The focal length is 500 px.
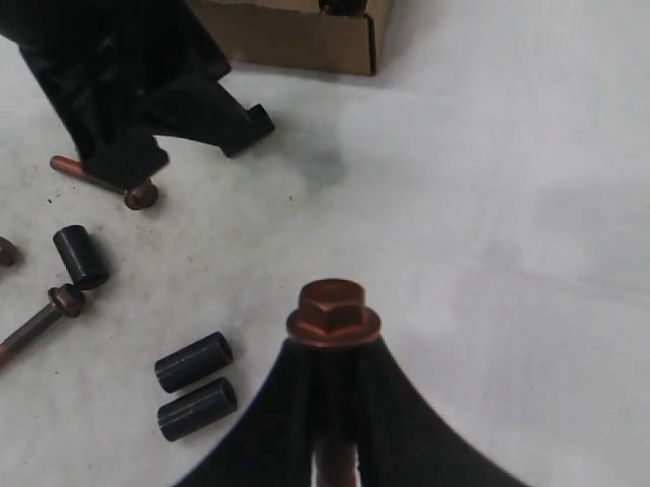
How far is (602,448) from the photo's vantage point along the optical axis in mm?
227

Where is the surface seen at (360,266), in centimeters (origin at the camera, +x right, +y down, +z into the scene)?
(1.6, 2.4, 26.9)

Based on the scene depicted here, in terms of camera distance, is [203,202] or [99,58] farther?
[203,202]

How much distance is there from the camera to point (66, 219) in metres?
0.299

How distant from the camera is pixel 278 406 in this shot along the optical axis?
8.6 centimetres

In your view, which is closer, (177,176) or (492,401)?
(492,401)

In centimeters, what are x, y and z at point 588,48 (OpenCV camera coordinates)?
(15.3, -10.3, 29.9)

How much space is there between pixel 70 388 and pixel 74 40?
179 mm

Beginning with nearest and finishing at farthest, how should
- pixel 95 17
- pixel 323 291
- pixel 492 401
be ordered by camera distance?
pixel 323 291 < pixel 95 17 < pixel 492 401

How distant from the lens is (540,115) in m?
0.287

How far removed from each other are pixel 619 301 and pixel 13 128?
37.0cm

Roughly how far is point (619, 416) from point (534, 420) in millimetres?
38

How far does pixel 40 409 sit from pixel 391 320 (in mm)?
189

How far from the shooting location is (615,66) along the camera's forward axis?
0.960 ft

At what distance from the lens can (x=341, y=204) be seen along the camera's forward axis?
0.926ft

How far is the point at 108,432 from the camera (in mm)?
254

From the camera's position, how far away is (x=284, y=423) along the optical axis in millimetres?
81

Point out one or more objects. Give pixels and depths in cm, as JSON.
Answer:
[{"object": "copper bolt", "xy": [333, 312], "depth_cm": 10.0}]
